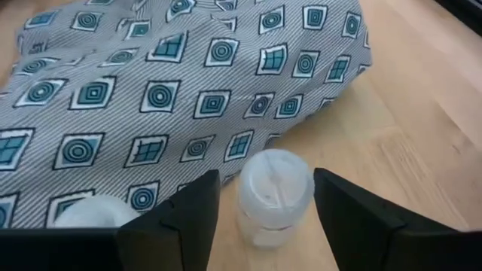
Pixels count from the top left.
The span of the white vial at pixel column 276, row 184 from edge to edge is 3.2 centimeters.
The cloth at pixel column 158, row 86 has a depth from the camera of 12.7 centimeters.
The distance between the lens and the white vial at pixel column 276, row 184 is 10.8 centimeters.
